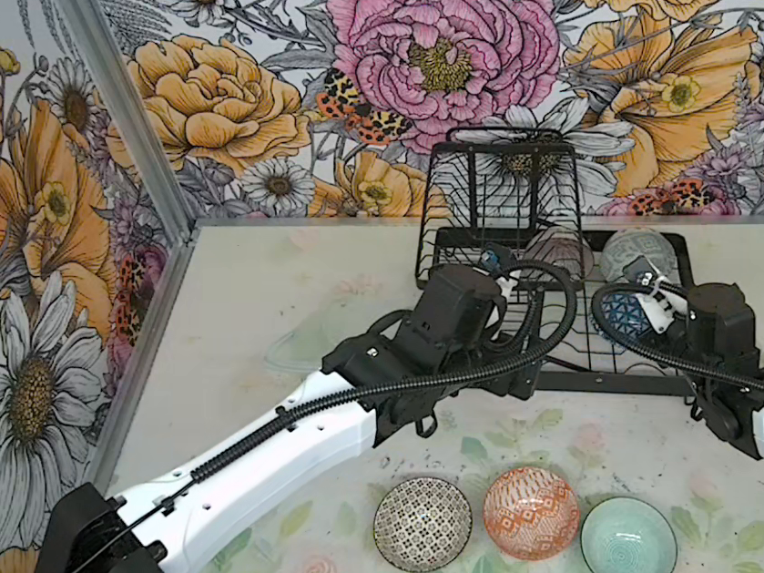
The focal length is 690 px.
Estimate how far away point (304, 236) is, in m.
1.239
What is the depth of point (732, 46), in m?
1.019
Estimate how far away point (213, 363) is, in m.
1.051
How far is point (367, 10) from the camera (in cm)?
97.6
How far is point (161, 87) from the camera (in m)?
1.064
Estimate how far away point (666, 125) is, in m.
1.128
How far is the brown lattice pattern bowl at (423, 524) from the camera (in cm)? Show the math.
Opposite edges: (388, 559), (458, 489)
Real size ≈ 11.9 cm
Apparent size = √((458 - 388)² + (559 - 489)²) = 99 px
Depth = focal length · real size / apparent size = 690 · 11.9 / 99 = 82.9 cm
